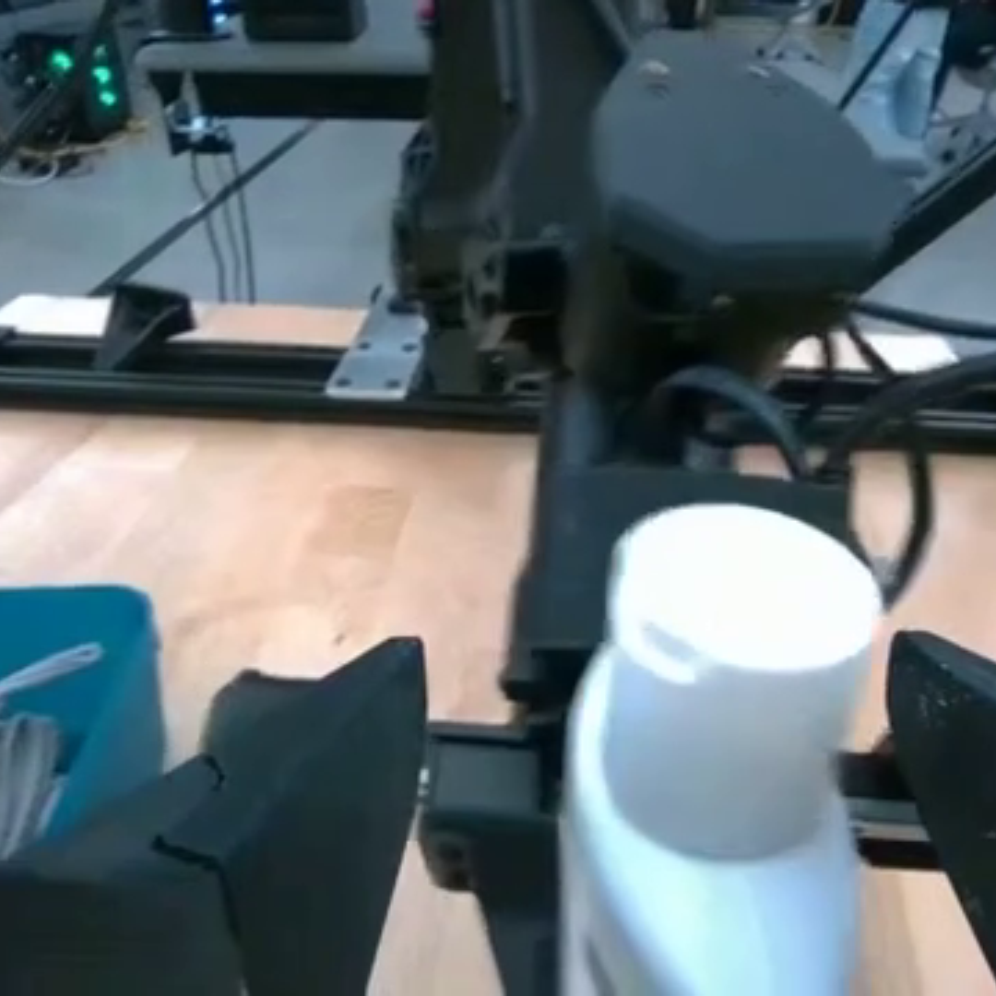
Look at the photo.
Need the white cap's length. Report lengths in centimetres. 3.8 cm
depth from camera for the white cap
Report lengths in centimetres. 9.2 cm
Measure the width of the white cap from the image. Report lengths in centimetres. 2.5 cm
